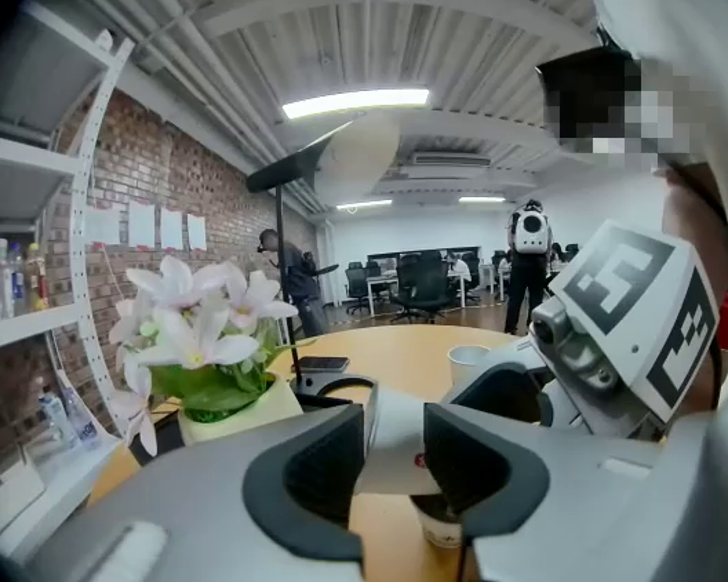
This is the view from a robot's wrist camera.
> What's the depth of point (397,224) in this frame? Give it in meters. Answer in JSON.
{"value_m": 4.92}
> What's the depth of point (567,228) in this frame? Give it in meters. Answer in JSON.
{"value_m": 3.01}
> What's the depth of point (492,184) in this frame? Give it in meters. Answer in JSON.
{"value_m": 4.06}
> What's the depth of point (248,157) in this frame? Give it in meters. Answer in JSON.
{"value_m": 2.32}
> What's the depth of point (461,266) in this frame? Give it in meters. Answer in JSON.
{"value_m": 4.17}
